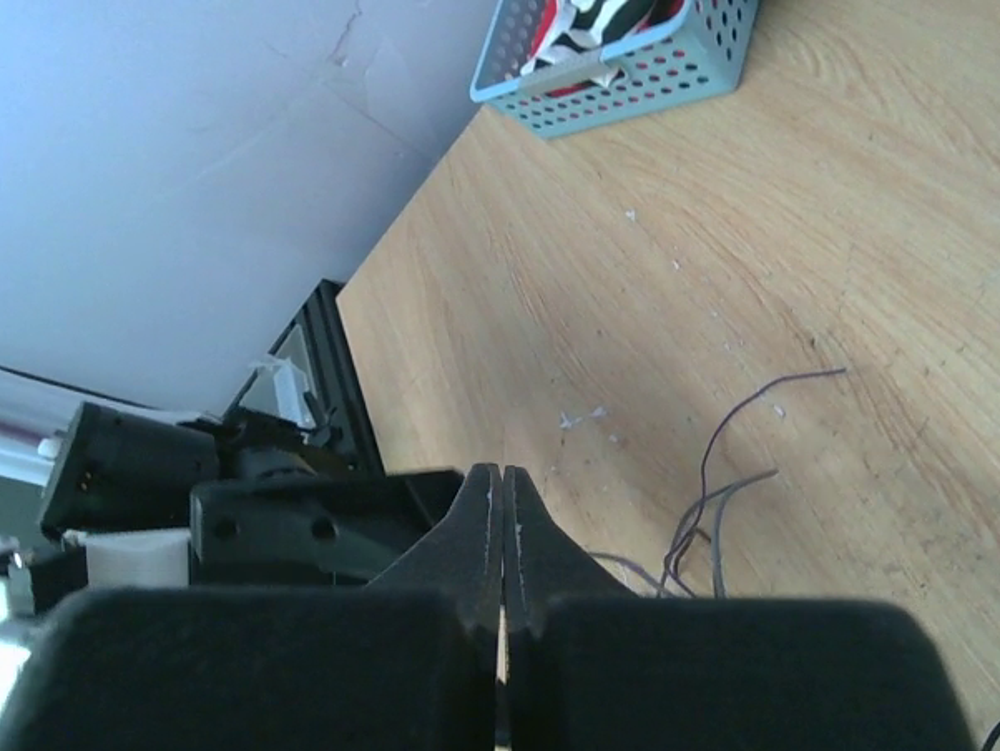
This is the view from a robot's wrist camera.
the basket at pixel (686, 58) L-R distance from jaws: 115mm to the right.
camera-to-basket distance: 431mm.
